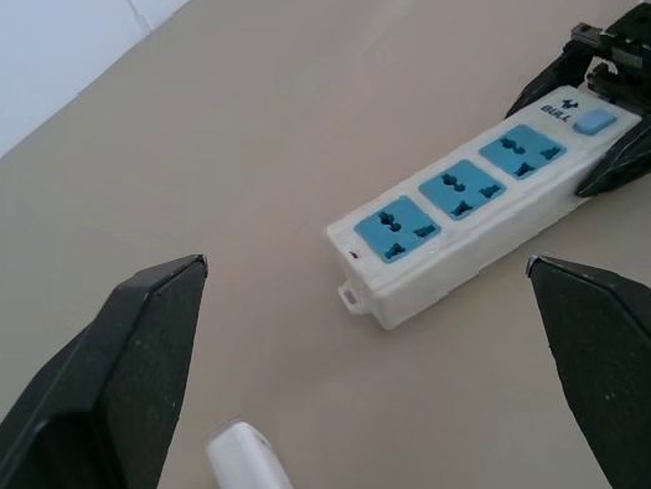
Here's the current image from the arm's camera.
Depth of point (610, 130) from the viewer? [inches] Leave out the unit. 10.1
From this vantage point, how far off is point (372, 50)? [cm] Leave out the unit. 45.5
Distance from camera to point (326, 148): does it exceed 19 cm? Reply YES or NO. YES.
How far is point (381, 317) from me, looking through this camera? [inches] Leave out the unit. 9.9
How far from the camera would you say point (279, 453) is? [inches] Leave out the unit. 9.3
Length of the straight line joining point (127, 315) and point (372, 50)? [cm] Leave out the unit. 43.7
